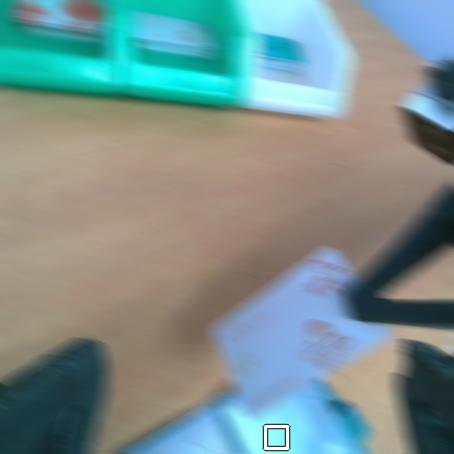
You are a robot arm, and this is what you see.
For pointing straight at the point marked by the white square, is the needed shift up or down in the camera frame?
Direction: down.

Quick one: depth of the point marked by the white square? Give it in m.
The camera is 0.231 meters from the point marked by the white square.

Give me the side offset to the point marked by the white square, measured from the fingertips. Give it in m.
Approximately 0.015 meters to the right.

